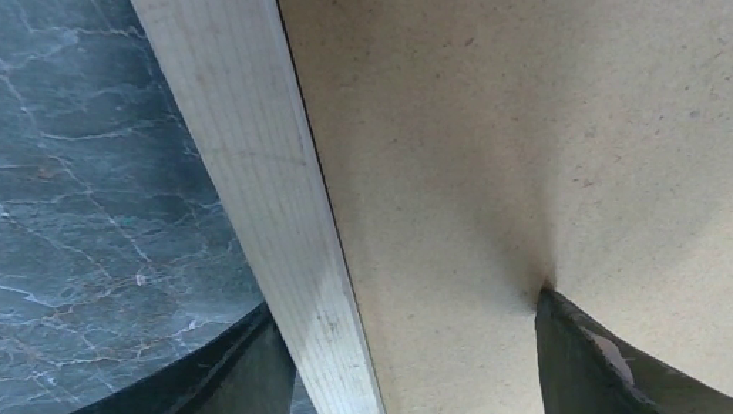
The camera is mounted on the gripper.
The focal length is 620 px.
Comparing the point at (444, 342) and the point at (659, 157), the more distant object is the point at (444, 342).
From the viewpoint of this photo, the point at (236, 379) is 97 millimeters away.
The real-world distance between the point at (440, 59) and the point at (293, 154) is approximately 28 millimeters.
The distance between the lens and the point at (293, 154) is 99 millimeters.
